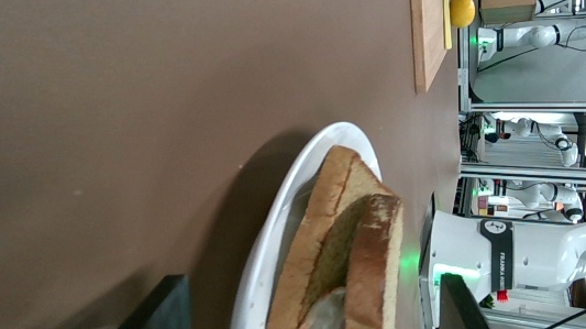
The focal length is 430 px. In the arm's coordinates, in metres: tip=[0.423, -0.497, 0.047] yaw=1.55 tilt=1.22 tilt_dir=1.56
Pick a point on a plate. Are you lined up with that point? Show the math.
Plate: pixel (244, 320)
Where the gripper would land, going straight down: (251, 273)
Error right in the image: about 0.000 m
Error up in the image: about -0.022 m
Image right, in the arm's axes = (cos(yaw), sin(yaw)) = (cos(1.55), sin(1.55)) = (0.021, 1.000)
Image up, in the arm's axes = (-sin(yaw), cos(yaw)) = (-1.000, 0.021)
Move = error right * image right + error up * image up = 0.000 * (0.021, 1.000) + (-0.022) * (-1.000, 0.021) = (0.022, 0.000) m
New position = tip + move = (0.423, -0.497) + (0.022, 0.000) = (0.445, -0.497) m
Length of the move = sqrt(0.022^2 + 0.000^2) = 0.022 m
Lined up (within 0.02 m)? 0.022 >= 0.02, so no
